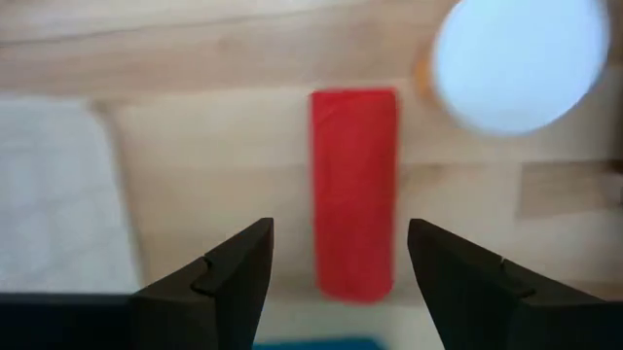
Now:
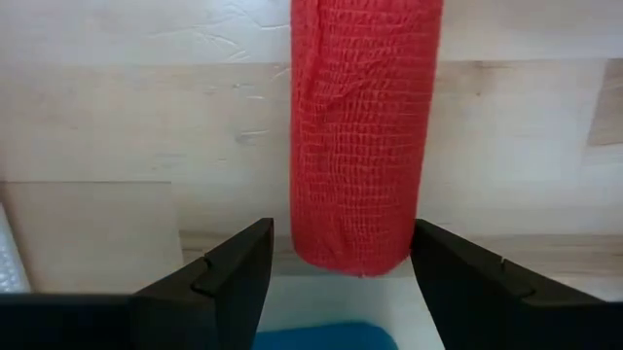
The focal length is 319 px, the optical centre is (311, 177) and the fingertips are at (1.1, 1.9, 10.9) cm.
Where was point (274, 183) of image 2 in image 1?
[303, 240]
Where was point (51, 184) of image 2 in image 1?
[167, 236]
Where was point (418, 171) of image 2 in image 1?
[390, 231]
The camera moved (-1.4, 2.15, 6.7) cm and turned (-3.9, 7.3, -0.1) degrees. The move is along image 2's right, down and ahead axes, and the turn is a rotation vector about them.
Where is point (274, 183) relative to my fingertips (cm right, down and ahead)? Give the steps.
In image 1: (303, 240)
Lens distortion: small
Without the rotation = (303, 240) rotated by (3.9, -7.3, 0.1) degrees = (262, 218)
Parallax in y = 218 - 183 = 35 px
Pixels from centre = 218 - 177 = 41 px
Depth = (focal length * move down - pixels from centre * move ahead) / parallax = (319 * 2.15 - 41 * 6.7) / 35 = (685.85 - 274.7) / 35 = 411.15 / 35 = 11.7 cm
Right of the camera = (x - centre x) * depth / focal length = (274 - 311) * 11.7 / 319 = -1.4 cm
Down from the camera = (y - centre y) * depth / focal length = (183 - 177) * 11.7 / 319 = 0.2 cm
Offset = (right, down, depth) - fingertips = (-1.4, 0.2, 11.7) - (1.1, 1.9, 10.9) = (-2.5, -1.7, 0.8) cm
Between the fingers? maybe
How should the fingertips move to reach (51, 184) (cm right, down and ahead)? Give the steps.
In image 1: (167, 236)
Lens distortion: small
Without the rotation = (167, 236) rotated by (3.9, -7.3, 0.1) degrees = (117, 217)
Parallax in x = 117 - 51 = 66 px
Pixels from centre = 117 - 311 = -194 px
Depth = (focal length * move right - pixels from centre * move ahead) / parallax = (319 * (-1.4) - (-194) * 6.7) / 66 = (-446.6 - (-1299.8)) / 66 = 853.2 / 66 = 12.9 cm
Right of the camera ≈ -10.7 cm
Down from the camera ≈ 0.3 cm
Offset = (right, down, depth) - fingertips = (-10.7, 0.3, 12.9) - (1.1, 1.9, 10.9) = (-11.8, -1.6, 2.0) cm
Between the fingers? no
